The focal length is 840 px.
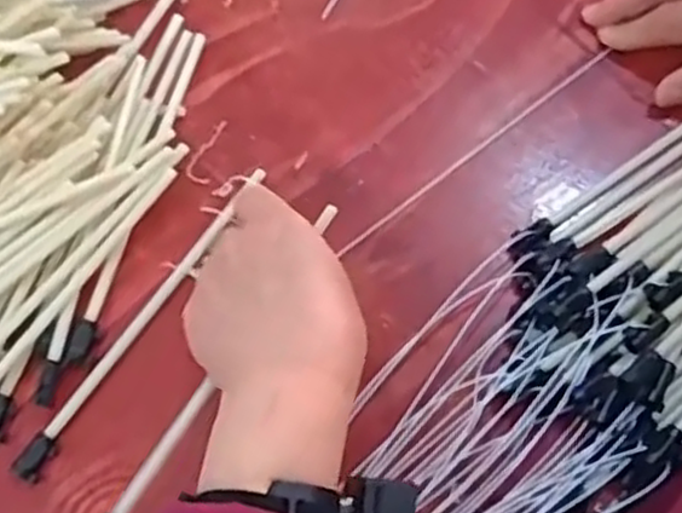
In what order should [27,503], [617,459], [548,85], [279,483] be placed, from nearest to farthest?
[279,483]
[617,459]
[27,503]
[548,85]

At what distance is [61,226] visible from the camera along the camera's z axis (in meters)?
0.463

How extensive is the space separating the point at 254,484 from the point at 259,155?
0.733 feet

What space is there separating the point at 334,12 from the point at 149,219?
0.165 m

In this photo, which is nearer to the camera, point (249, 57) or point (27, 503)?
point (27, 503)

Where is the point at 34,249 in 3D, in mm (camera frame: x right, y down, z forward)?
(-159, -3, 460)

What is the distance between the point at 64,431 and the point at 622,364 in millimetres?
285

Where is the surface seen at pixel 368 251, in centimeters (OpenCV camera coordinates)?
(1.5, -0.3, 46.3)

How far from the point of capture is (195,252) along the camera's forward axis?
47.1cm

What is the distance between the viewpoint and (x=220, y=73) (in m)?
0.508

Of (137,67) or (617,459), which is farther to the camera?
(137,67)

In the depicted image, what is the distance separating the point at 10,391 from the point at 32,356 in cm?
2.0

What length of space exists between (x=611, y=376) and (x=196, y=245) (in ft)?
0.760

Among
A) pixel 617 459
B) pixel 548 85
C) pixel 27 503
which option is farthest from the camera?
pixel 548 85

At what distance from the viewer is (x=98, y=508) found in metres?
0.431

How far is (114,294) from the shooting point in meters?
0.465

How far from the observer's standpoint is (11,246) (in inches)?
18.01

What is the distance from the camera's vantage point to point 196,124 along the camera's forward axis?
0.497 meters

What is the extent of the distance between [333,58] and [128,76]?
4.59 inches

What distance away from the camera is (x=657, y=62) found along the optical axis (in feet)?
1.549

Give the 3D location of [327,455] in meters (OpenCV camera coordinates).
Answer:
(-0.005, 0.078, 0.331)

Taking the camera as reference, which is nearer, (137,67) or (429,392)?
(429,392)

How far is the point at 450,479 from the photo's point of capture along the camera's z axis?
41.7 cm
